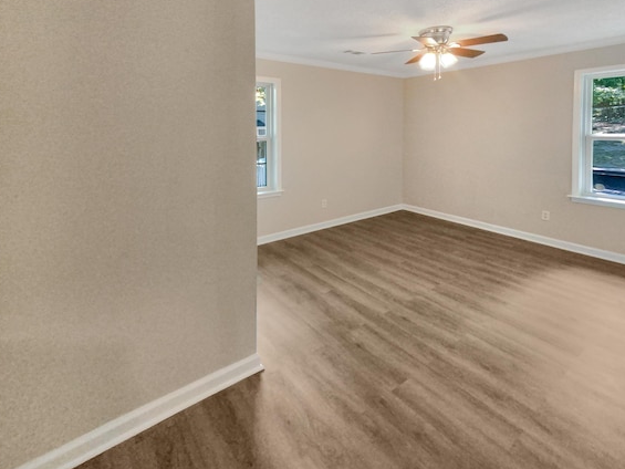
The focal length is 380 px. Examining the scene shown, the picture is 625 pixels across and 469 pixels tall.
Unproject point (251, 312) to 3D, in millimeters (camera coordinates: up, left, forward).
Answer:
(-463, 360, 2260)

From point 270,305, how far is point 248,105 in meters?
1.72

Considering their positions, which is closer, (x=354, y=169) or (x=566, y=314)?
(x=566, y=314)

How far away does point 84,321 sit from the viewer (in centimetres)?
168

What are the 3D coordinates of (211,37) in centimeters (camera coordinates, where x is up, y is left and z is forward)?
(100, 51, 193)

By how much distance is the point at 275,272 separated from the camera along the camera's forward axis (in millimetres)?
3951

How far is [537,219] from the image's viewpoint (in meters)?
4.84

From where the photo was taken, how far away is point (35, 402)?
1.58 metres

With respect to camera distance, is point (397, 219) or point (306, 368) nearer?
point (306, 368)

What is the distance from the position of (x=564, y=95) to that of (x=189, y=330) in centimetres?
478

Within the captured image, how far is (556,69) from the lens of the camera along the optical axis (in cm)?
438

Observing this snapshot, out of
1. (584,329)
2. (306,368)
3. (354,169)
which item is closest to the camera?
(306,368)

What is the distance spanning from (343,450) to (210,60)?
6.54 feet

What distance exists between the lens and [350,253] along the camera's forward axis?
178 inches

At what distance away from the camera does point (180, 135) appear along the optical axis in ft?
6.17

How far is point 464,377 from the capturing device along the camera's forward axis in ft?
7.32

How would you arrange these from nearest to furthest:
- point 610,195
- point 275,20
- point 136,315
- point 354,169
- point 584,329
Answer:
point 136,315 → point 584,329 → point 275,20 → point 610,195 → point 354,169

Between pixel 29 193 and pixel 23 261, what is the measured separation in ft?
0.88

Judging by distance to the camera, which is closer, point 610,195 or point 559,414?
point 559,414

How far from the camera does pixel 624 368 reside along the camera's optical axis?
89.7 inches

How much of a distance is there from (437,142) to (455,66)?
1111 millimetres

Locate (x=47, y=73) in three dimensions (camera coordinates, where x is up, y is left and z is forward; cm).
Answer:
(63, 103, 149)

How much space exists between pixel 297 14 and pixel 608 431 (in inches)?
135
